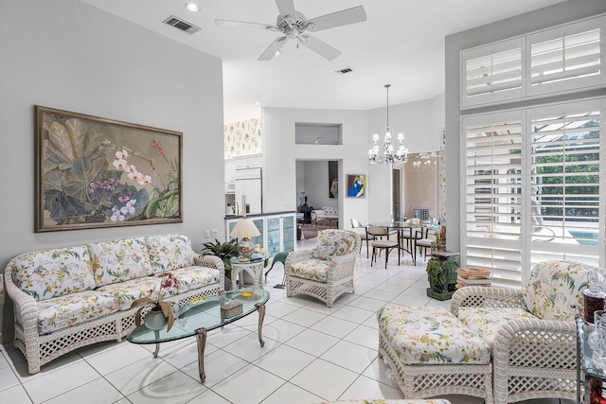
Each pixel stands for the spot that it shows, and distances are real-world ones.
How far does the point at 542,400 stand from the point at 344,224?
240 inches

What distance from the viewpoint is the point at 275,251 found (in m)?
6.30

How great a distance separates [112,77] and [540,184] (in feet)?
16.7

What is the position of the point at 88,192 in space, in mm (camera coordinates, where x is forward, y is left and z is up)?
(3408, 2415, 107)

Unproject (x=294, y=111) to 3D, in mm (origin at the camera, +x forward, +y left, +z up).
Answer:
(7859, 209, 2361)

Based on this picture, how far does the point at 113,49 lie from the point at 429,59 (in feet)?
15.1

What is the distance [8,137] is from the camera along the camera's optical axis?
2.88 metres

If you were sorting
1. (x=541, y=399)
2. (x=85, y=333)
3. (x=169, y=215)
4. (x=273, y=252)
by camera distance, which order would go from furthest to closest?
(x=273, y=252) → (x=169, y=215) → (x=85, y=333) → (x=541, y=399)

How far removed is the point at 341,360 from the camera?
8.61 ft

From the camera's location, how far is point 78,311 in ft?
8.68

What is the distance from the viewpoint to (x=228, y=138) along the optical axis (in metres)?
8.99

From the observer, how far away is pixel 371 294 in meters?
4.34

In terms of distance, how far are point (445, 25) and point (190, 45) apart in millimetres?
3529

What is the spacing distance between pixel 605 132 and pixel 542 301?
2065mm

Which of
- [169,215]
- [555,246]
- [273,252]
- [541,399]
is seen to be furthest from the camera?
[273,252]

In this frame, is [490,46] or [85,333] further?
[490,46]

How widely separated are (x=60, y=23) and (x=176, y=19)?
119cm

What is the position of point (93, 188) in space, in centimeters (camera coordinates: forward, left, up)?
(345, 239, 15)

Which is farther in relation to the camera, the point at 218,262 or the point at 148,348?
the point at 218,262

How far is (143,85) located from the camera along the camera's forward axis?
155 inches

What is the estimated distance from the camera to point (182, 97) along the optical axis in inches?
173

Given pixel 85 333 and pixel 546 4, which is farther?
pixel 546 4

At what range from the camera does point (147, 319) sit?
7.52 feet
